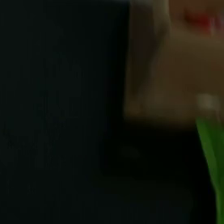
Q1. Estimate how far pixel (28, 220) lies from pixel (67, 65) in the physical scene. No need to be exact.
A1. approx. 20cm

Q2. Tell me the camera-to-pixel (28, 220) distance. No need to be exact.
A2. approx. 43cm

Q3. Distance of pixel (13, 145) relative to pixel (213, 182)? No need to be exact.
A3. approx. 20cm

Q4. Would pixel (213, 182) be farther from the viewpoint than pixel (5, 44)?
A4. no

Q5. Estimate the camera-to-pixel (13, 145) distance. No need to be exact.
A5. approx. 47cm

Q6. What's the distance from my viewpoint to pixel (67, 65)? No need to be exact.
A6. approx. 56cm

